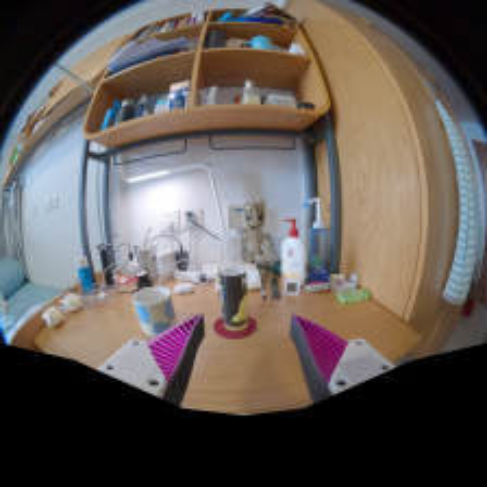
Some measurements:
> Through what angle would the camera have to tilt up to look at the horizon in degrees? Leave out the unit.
11
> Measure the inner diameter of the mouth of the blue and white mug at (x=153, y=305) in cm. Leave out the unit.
8
